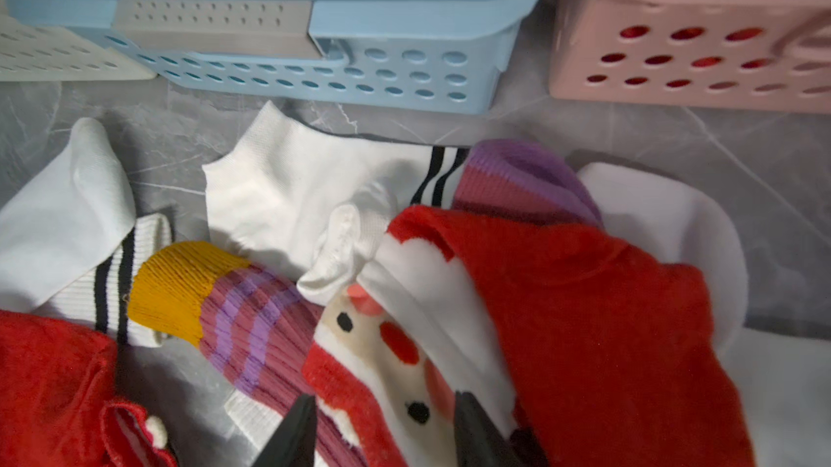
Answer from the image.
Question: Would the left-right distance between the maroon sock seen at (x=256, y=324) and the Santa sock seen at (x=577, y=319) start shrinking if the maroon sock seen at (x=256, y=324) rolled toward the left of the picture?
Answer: No

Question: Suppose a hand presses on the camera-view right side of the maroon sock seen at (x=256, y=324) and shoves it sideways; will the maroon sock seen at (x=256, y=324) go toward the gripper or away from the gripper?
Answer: Away from the gripper

